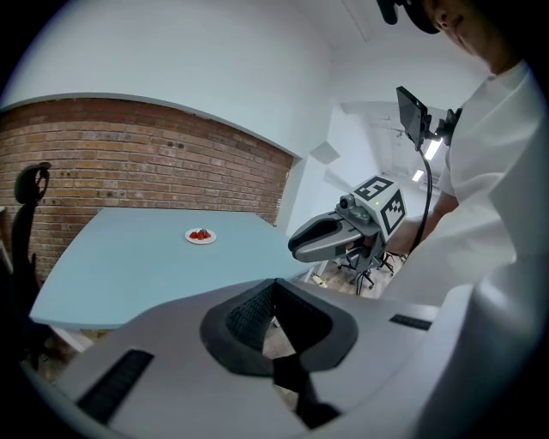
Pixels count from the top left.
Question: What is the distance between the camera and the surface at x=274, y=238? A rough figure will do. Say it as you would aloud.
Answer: thirty-three inches

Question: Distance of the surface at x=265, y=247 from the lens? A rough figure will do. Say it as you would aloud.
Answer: twenty-eight inches

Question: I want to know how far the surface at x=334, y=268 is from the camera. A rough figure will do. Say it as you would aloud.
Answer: eighty-one inches

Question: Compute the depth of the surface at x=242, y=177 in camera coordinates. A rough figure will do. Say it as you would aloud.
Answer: forty-two inches

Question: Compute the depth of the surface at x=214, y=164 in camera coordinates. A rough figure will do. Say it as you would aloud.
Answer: thirty-five inches

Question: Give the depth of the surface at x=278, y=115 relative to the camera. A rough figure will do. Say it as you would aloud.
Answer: thirty-five inches

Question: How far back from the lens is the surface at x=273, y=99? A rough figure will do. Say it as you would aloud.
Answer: thirty-two inches

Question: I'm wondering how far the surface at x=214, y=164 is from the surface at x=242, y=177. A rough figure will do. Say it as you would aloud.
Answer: ten inches

